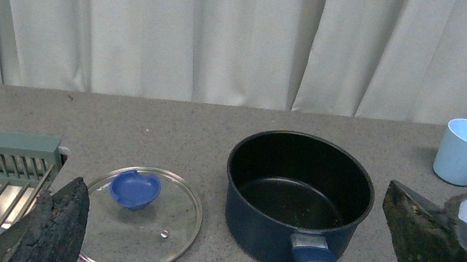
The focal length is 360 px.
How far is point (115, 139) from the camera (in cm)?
59.7
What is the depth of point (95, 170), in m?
0.534
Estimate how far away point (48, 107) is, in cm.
67.1
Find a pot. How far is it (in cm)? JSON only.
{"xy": [301, 194], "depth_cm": 50.3}
